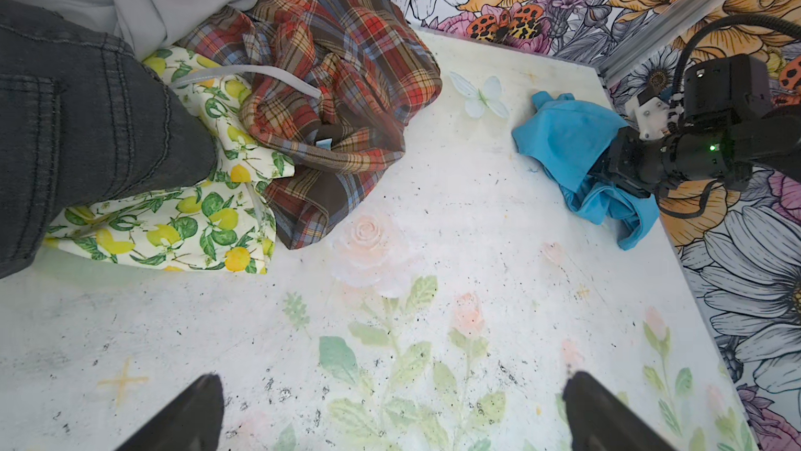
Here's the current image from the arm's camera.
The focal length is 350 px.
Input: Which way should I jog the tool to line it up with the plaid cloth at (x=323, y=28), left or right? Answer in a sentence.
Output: I'd say left.
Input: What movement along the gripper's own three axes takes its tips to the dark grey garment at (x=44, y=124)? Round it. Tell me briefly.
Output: About 20 cm left, 3 cm up and 14 cm forward.
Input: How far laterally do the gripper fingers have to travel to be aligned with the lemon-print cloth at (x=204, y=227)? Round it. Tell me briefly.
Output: Best guess: 18 cm left.
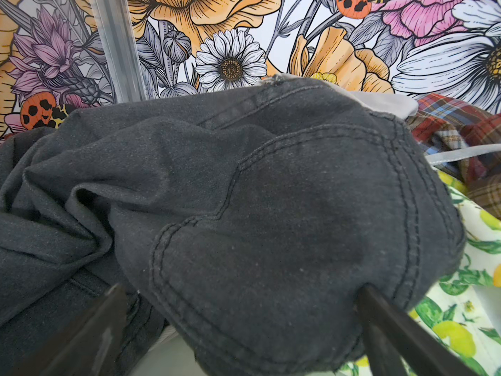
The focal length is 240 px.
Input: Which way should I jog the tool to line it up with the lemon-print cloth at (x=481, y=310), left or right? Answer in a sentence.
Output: I'd say right.
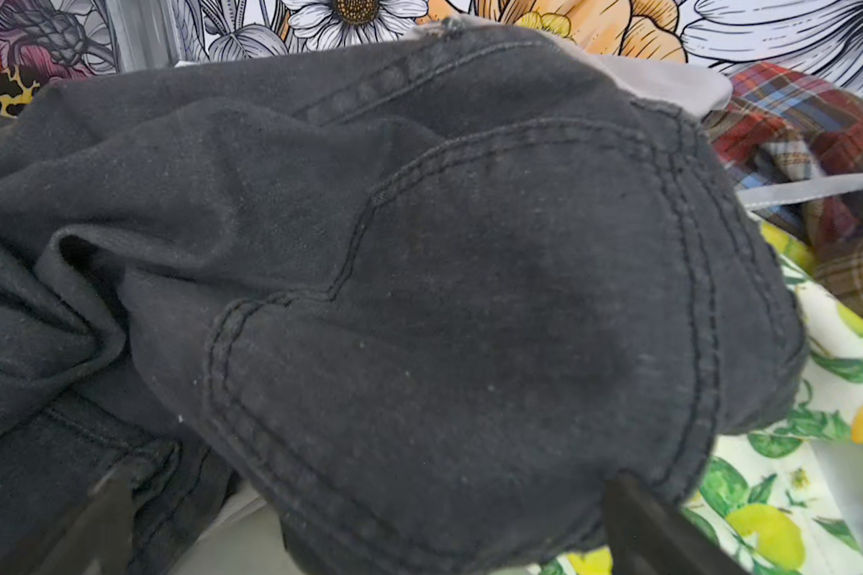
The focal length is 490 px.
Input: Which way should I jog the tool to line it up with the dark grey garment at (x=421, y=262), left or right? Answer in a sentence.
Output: I'd say right.
